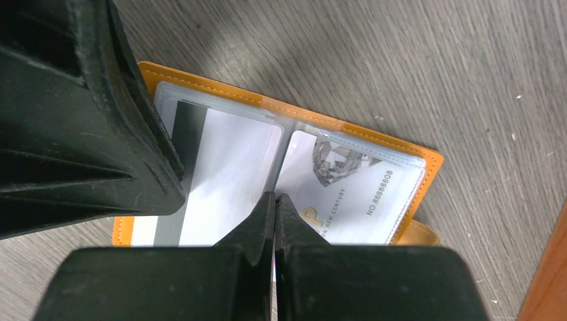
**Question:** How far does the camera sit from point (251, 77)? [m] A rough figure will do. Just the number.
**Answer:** 0.14

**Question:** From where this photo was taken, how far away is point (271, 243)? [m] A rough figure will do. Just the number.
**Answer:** 0.09

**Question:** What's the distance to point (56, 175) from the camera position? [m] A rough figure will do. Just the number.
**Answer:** 0.08

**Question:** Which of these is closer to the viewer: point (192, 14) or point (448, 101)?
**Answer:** point (192, 14)

